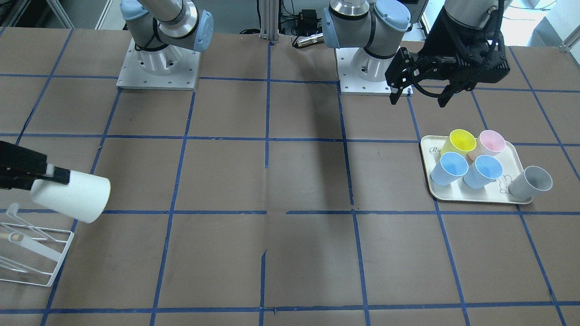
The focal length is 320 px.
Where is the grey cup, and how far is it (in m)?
(532, 179), 0.885 m
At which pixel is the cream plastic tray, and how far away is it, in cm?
(432, 146), 98.1 cm
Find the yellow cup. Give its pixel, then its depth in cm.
(460, 141), 93.7 cm
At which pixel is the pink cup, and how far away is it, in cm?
(489, 142), 94.4 cm
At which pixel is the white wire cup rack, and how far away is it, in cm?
(12, 210), 65.6 cm
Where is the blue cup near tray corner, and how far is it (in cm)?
(451, 165), 90.5 cm
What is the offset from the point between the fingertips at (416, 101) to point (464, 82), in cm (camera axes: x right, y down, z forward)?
6.7, -2.4, -3.9
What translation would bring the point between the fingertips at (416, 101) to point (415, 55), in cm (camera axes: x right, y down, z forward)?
-3.7, -5.3, -8.9
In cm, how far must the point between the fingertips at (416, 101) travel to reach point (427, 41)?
13.1
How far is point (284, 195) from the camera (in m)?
0.878
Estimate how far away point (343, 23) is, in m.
0.911
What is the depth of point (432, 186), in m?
0.907
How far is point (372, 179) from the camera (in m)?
0.916
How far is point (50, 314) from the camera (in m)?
0.709
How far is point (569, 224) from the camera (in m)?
0.873
